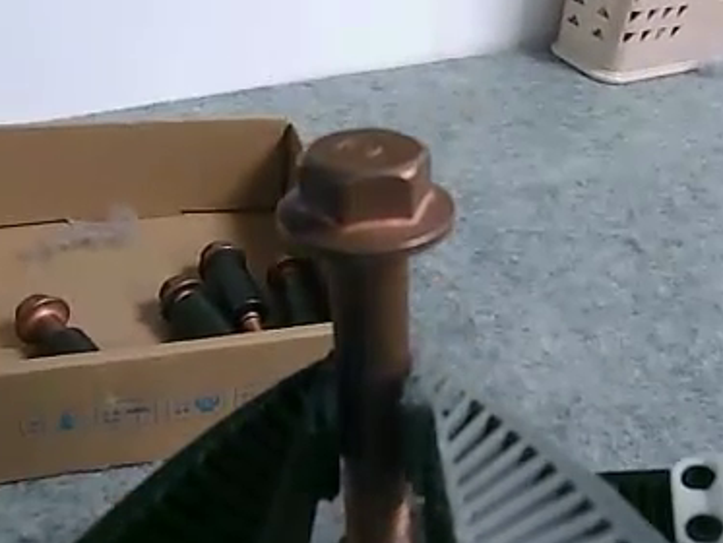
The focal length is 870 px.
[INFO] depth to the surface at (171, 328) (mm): 348
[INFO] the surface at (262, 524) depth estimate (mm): 99
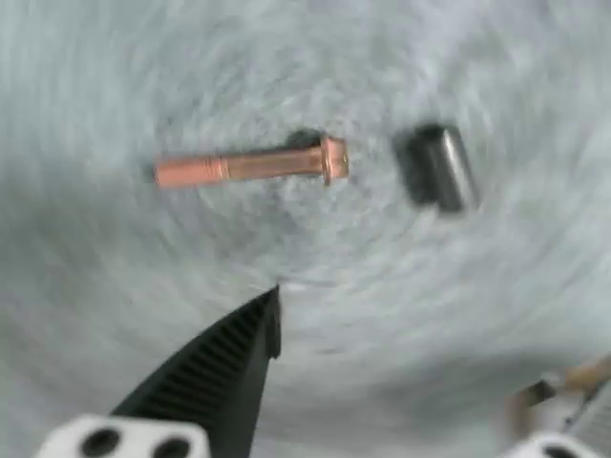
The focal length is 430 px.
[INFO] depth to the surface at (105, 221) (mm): 172
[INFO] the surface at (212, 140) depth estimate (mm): 160
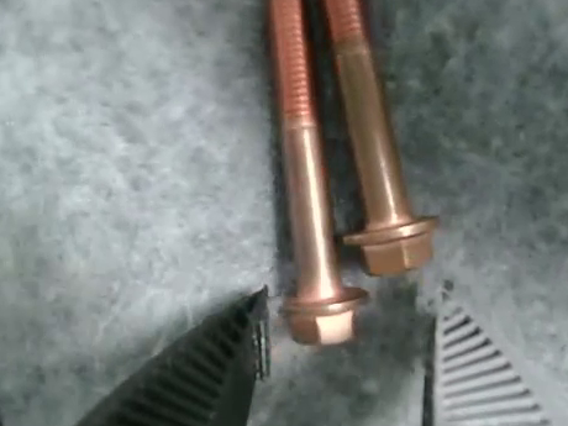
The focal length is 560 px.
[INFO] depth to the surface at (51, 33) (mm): 125
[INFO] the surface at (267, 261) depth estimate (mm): 123
